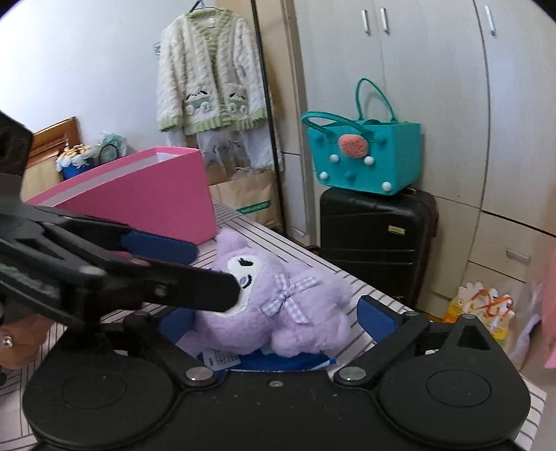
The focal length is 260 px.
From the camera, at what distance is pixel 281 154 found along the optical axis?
53.05 inches

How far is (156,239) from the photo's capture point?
0.573 ft

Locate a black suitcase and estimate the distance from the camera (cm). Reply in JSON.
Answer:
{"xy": [375, 242], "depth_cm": 71.8}

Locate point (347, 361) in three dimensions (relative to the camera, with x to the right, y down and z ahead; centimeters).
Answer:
(4.7, 7.9, 15.1)

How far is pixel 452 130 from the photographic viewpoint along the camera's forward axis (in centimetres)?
58.4

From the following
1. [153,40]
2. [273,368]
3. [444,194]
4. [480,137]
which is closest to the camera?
[273,368]

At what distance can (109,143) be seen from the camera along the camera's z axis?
1258 mm

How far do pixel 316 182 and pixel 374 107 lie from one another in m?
0.430

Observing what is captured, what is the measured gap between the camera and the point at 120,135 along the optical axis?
136.0cm

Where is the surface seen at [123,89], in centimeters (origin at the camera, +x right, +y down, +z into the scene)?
(-97.1, -97.1, 123.7)

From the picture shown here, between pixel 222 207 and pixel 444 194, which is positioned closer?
pixel 222 207

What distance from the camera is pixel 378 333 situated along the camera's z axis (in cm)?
10.3

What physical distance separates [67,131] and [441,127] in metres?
1.898

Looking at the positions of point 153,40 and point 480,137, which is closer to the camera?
point 480,137

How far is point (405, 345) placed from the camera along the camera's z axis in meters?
0.068

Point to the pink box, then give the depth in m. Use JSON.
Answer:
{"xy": [156, 198], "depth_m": 0.251}

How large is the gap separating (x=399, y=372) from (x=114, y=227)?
17.7 cm

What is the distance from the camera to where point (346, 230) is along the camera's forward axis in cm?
77.6

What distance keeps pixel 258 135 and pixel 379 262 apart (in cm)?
90.1
